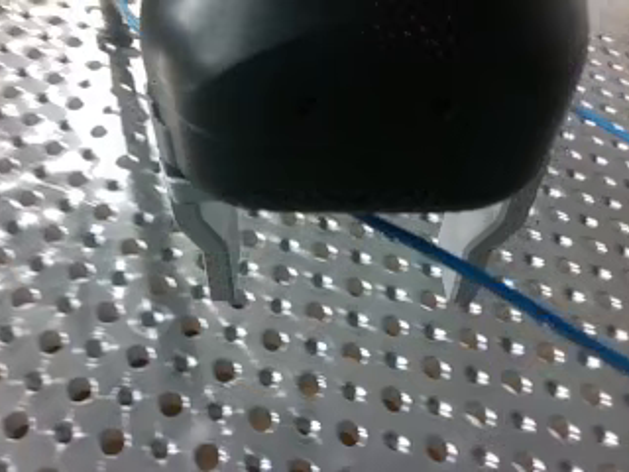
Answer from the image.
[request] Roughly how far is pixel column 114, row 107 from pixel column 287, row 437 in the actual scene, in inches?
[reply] 6.5 inches
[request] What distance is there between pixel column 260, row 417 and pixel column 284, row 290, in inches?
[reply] 1.9 inches
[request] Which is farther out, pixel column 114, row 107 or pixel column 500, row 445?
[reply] Pixel column 114, row 107
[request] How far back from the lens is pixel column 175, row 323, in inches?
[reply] 8.0 inches
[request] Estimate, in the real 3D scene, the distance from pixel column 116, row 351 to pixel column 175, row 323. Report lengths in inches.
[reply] 0.8 inches
